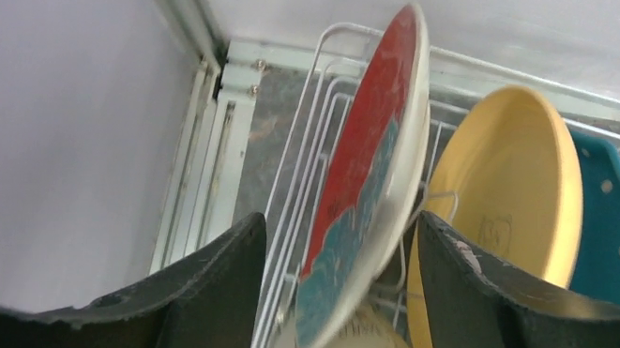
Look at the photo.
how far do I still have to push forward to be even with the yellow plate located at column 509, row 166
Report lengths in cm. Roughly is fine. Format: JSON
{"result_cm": 9}
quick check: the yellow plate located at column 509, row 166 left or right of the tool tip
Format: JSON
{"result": "right"}
